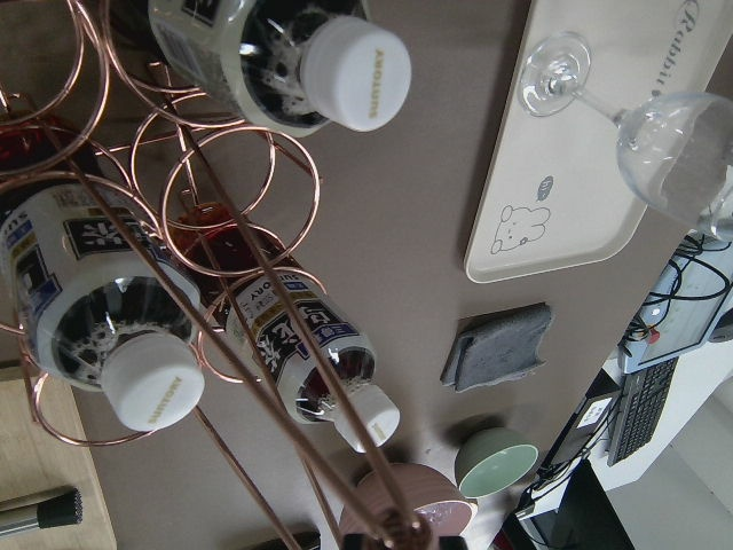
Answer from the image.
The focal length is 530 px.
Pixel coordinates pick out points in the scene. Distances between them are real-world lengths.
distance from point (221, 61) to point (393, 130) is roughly 0.238 meters
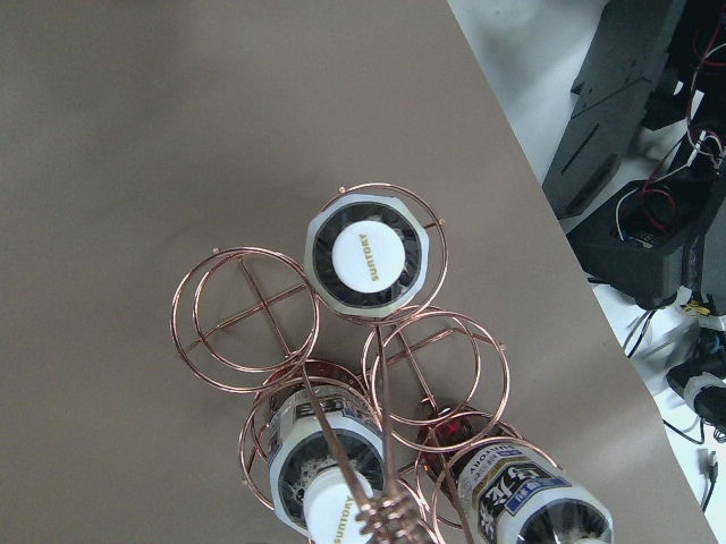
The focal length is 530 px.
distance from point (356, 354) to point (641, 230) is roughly 0.300 meters
